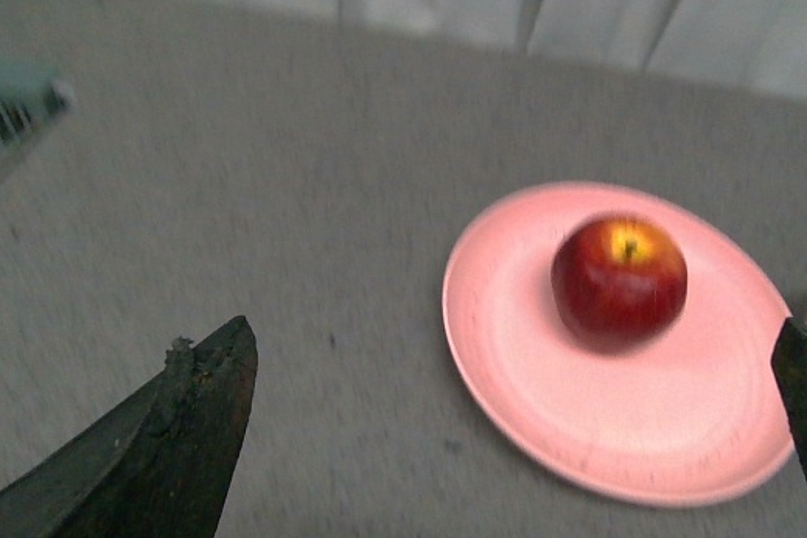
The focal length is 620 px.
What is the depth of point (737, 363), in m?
0.393
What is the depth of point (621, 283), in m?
0.341
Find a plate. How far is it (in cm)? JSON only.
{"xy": [674, 422], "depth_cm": 36.1}
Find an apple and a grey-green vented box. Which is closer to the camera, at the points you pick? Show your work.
Apple: at (618, 269), depth ≈ 34.4 cm
Grey-green vented box: at (6, 100), depth ≈ 51.1 cm
Comparison: 34.4 < 51.1
Closer to the camera: apple
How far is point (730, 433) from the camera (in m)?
0.360
